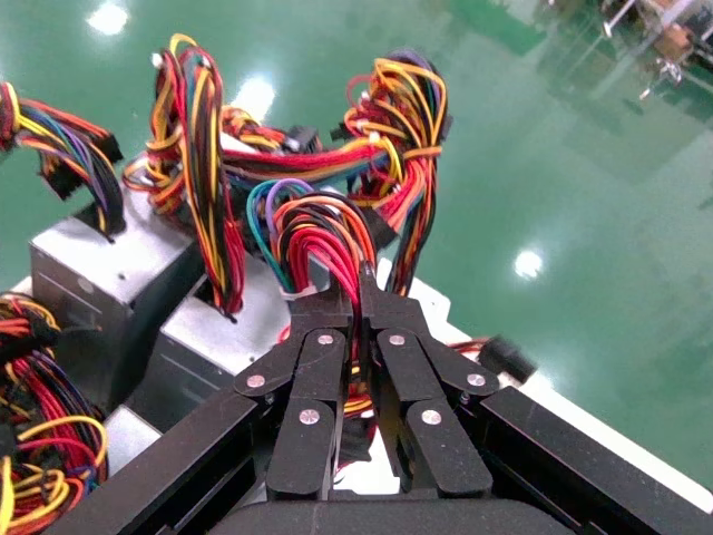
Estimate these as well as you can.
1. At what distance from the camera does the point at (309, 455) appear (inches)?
~3.2 in
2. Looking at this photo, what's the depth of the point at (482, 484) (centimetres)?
~7.7 cm
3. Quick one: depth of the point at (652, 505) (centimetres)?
~7.6 cm
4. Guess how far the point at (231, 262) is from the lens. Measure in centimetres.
~27.7 cm
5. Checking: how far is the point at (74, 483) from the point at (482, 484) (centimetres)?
~16.7 cm
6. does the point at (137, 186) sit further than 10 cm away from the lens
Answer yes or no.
Yes
